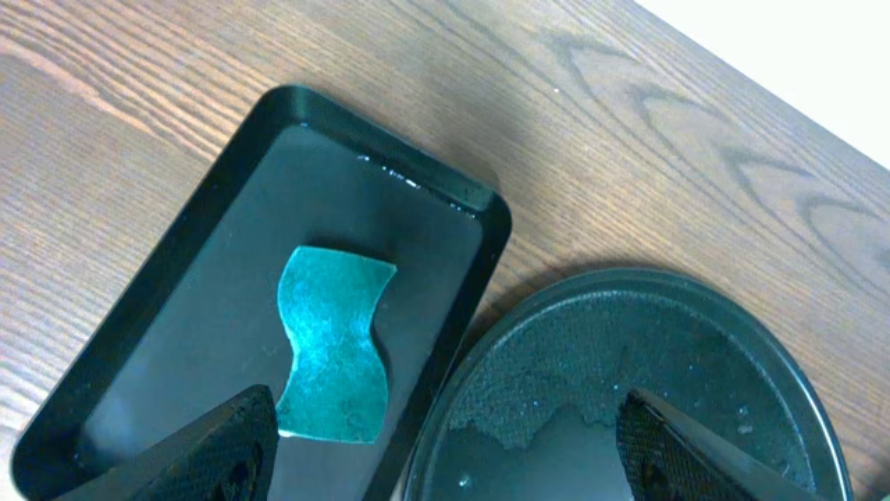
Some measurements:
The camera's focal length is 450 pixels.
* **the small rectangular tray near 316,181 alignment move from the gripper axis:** 95 millimetres to the left, 26 millimetres down
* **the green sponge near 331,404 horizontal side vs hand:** left
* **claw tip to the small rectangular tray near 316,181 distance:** 264 millimetres
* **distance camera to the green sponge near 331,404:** 270 millimetres
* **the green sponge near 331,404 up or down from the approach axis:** down
